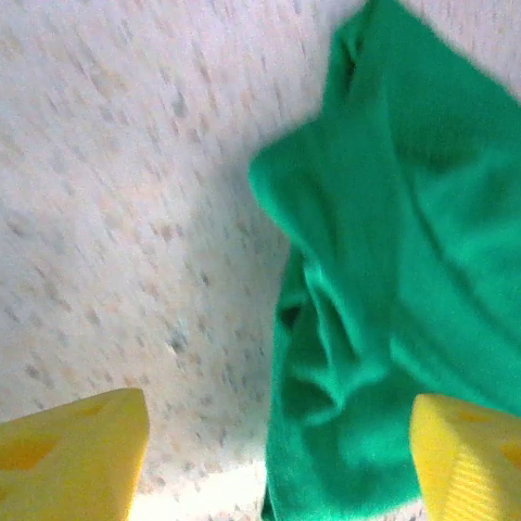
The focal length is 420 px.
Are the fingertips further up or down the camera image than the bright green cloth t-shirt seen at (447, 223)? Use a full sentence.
In the camera image, the fingertips appear further down.
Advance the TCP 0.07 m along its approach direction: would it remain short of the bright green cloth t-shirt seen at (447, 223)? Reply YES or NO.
NO.
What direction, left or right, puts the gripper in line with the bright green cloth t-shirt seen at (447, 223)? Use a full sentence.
Horizontally, the bright green cloth t-shirt seen at (447, 223) is offset from the gripper to the right.
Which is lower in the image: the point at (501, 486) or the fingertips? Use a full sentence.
In the image, the point at (501, 486) appears lower than the fingertips.
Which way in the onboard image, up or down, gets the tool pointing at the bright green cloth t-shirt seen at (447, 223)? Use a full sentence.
To be aimed dead at the bright green cloth t-shirt seen at (447, 223), I should move in my camera view up.
